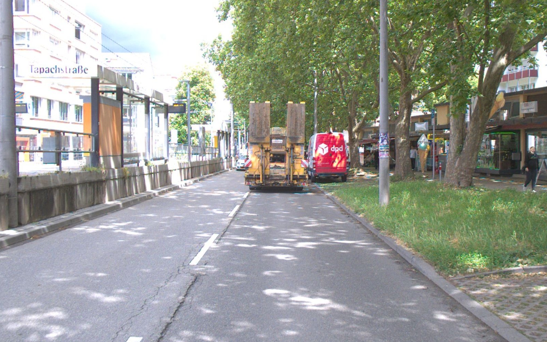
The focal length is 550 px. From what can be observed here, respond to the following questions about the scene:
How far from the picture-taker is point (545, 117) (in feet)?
75.6

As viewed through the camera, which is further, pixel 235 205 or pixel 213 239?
pixel 235 205

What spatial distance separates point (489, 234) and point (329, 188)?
1672cm

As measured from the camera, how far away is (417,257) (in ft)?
26.2

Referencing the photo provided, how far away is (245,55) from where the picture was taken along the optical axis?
4012cm

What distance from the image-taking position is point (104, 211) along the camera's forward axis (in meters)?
13.7

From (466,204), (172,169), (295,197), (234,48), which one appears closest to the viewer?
(466,204)

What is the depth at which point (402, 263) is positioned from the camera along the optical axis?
8.04 m

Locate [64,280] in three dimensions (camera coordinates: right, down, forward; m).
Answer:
(-2.52, 1.25, 6.77)

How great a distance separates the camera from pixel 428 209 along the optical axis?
38.4ft

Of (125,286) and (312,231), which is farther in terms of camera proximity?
(312,231)

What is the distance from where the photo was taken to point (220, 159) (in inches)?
1783

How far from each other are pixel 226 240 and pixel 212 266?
2.25m

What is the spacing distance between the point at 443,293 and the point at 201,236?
5266 millimetres

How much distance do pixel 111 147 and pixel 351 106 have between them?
26133mm

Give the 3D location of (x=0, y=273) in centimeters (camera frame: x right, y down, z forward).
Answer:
(-342, 123, 705)

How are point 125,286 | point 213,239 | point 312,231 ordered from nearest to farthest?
point 125,286
point 213,239
point 312,231

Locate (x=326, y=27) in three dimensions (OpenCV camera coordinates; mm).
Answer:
(1811, -4688, 18817)

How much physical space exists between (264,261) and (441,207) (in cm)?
588

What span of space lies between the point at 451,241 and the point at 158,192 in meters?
13.3

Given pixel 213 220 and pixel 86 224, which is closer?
pixel 86 224

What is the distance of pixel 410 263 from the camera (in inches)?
316

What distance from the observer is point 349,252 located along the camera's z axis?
29.4 ft
